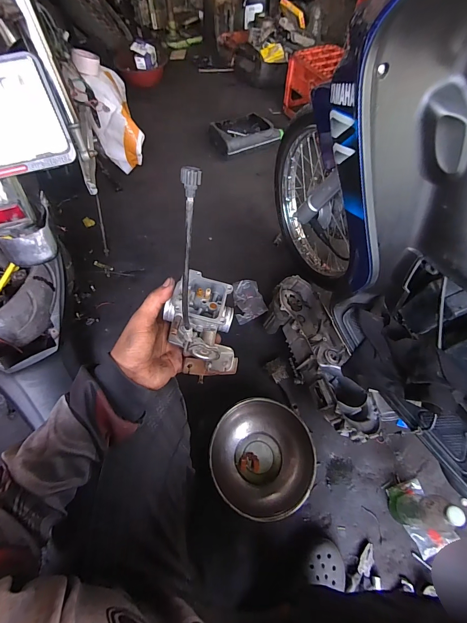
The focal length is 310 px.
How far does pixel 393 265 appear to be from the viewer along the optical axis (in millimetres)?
606

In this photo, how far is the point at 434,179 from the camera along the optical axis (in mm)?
480

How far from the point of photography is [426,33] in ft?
1.205

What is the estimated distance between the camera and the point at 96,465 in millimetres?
387

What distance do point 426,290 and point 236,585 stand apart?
0.738 metres

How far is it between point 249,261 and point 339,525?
2.663 feet

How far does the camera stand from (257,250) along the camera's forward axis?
113.8 centimetres

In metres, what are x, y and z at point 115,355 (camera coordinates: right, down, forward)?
(-0.139, 0.052, 0.363)

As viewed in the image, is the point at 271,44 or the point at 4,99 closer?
the point at 4,99

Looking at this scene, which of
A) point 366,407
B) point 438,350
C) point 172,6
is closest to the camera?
point 438,350

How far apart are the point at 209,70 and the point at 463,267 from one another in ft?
7.014

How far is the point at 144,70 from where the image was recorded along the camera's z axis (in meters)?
1.759

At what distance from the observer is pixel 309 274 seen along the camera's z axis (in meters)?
1.025

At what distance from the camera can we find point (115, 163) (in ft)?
3.784

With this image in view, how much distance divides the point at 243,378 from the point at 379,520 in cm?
47.3

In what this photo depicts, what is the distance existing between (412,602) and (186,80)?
2.285 metres

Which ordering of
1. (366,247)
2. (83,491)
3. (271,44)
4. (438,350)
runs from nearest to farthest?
1. (83,491)
2. (366,247)
3. (438,350)
4. (271,44)

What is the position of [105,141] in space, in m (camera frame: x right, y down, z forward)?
(-0.451, -0.598, 1.078)

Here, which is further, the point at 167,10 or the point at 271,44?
the point at 167,10

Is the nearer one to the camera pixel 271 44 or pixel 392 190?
pixel 392 190

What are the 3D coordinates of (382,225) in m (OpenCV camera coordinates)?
(0.264, -0.152, 0.542)

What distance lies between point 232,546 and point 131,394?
1.932 ft

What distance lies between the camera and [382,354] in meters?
0.655
